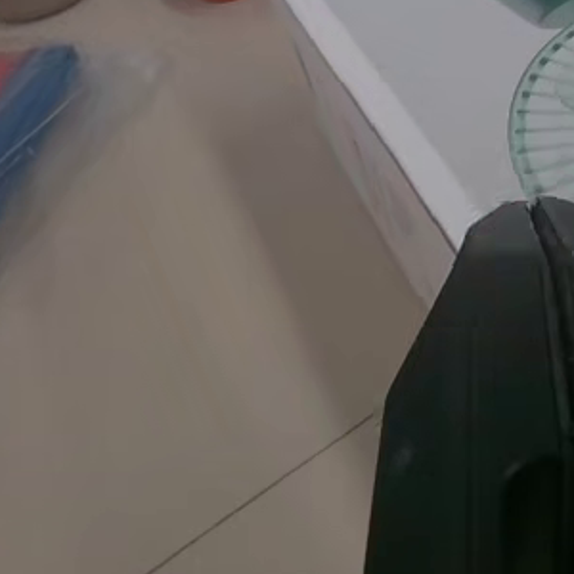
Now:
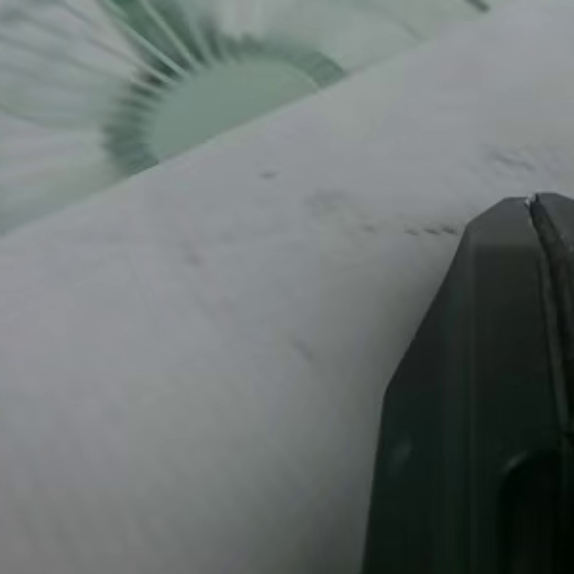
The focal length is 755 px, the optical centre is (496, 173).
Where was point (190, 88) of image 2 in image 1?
out of view
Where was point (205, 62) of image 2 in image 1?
out of view
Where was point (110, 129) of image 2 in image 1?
out of view
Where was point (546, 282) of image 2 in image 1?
on the gripper
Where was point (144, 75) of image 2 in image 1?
out of view
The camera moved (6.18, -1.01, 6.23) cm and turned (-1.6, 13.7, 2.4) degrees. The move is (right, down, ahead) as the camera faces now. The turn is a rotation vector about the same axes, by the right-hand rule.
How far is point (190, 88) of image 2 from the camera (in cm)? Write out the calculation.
Same point in image 1: out of view, so can't triangulate
Estimated depth ≈ 14.2 cm
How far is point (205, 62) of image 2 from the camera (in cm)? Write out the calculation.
Same point in image 1: out of view, so can't triangulate
Estimated depth ≈ 14.7 cm
